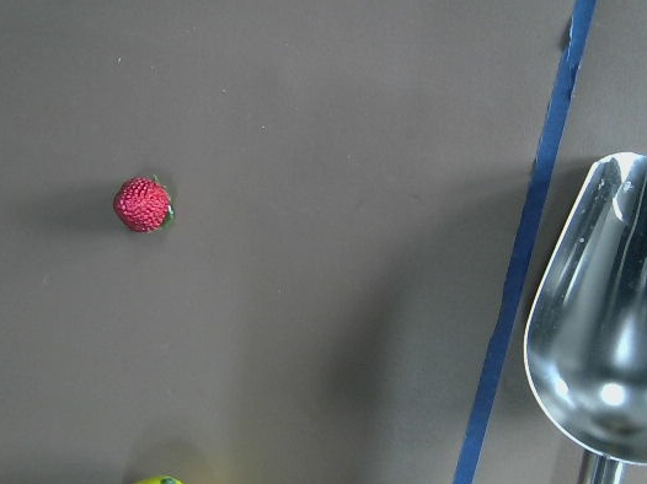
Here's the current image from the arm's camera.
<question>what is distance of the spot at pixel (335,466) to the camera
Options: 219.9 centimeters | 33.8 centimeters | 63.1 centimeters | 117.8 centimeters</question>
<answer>33.8 centimeters</answer>
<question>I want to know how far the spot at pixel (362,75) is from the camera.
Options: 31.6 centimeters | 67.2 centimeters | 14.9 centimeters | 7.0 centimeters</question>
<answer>31.6 centimeters</answer>
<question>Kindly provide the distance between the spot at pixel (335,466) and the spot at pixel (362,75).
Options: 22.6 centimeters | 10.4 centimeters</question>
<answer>22.6 centimeters</answer>
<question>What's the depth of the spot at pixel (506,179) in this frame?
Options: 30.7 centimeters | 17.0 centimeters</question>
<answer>30.7 centimeters</answer>
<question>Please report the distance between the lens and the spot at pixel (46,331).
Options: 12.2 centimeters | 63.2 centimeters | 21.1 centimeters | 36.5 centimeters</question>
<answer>36.5 centimeters</answer>
